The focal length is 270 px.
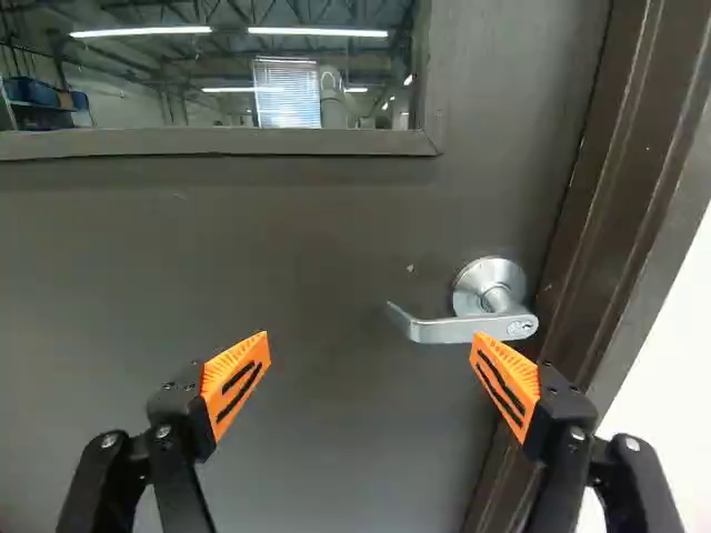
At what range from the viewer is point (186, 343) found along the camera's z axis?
0.30 meters

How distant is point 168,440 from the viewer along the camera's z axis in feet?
0.33

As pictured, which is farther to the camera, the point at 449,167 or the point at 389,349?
the point at 389,349

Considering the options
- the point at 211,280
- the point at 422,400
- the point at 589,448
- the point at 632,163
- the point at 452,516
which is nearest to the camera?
the point at 589,448

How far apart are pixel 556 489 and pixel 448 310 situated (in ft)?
0.74

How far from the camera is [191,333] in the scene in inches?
11.55

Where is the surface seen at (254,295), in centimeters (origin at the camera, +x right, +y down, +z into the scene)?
(-11.6, 1.9, 28.1)

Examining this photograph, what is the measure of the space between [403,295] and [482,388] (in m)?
0.18

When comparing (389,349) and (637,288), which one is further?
(389,349)

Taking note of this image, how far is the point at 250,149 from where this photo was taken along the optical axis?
22.2 centimetres

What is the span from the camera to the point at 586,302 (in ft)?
0.83

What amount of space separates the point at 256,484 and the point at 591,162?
0.59 metres

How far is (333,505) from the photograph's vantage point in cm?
44.2

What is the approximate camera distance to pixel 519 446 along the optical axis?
0.34 meters

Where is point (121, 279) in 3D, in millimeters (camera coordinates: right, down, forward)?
(-245, 1, 265)

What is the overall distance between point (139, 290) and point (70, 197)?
10.0 cm

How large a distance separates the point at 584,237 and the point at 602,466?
0.712 feet

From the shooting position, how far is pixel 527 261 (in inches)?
11.36

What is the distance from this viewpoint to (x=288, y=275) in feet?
0.91

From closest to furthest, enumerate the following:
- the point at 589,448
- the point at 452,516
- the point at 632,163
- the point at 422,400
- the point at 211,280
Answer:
1. the point at 589,448
2. the point at 632,163
3. the point at 211,280
4. the point at 422,400
5. the point at 452,516

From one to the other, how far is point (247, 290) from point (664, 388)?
464mm

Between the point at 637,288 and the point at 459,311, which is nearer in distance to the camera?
the point at 637,288

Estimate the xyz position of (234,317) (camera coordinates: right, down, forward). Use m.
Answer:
(-0.141, 0.043, 0.289)
